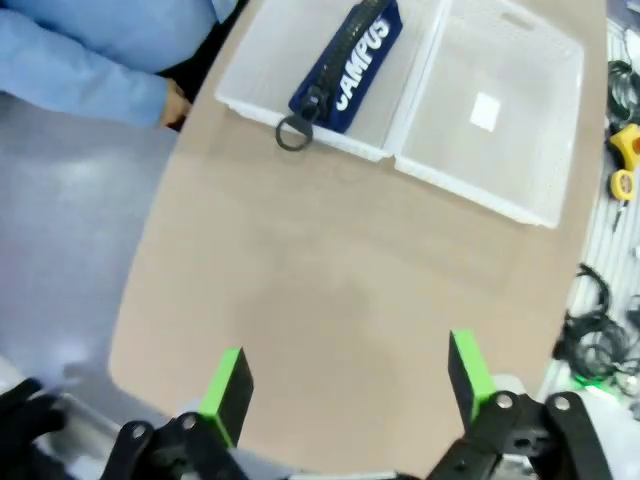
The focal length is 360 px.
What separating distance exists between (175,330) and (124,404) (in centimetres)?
130.5

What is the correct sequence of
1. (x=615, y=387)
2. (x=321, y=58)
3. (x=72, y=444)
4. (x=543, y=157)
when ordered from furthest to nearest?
(x=72, y=444)
(x=615, y=387)
(x=543, y=157)
(x=321, y=58)

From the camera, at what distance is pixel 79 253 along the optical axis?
140.6cm

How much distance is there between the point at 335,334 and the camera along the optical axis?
44.6 cm

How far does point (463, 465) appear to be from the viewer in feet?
0.231

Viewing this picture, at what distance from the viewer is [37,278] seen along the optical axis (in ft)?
4.619

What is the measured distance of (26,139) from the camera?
4.679 feet

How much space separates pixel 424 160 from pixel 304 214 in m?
0.168

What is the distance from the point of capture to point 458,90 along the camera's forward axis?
1.459 feet

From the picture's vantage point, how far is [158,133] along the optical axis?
1413mm

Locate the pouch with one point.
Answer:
[353,61]

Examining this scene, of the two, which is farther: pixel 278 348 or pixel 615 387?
pixel 615 387

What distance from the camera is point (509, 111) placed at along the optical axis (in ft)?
1.455

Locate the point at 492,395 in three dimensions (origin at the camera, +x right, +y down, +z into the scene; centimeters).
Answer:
(5.1, 4.5, 9.5)

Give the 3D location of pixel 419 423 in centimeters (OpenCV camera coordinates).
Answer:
(13.2, 24.0, 44.1)

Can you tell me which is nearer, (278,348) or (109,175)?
(278,348)

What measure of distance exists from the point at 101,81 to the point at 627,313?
3.350ft

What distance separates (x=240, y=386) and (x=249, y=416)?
14.58 inches
